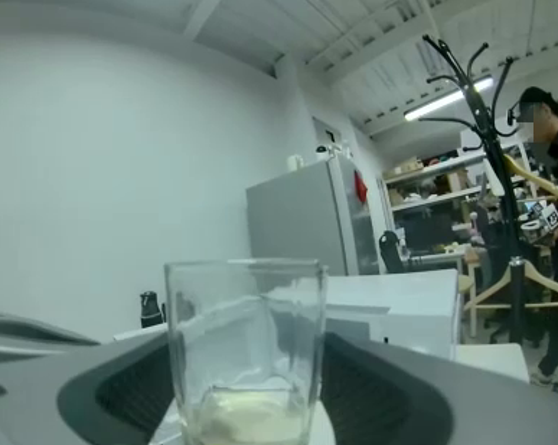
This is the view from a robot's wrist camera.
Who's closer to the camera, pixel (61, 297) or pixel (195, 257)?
pixel (61, 297)
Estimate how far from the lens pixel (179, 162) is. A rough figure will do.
approx. 41 inches
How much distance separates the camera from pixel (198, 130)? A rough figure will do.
approx. 45 inches
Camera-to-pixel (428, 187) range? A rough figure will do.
approx. 119 inches
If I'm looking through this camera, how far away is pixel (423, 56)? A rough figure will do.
approx. 75 inches
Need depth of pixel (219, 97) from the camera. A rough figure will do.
approx. 52 inches
